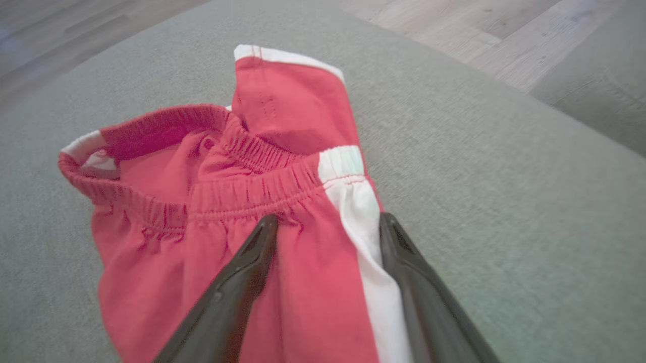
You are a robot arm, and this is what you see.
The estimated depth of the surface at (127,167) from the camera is 16.0 cm.
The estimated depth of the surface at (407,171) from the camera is 14.6 cm.
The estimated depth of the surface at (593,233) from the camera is 11.7 cm.
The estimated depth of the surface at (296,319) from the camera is 8.7 cm.
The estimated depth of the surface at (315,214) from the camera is 10.9 cm.
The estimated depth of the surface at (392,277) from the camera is 8.4 cm.
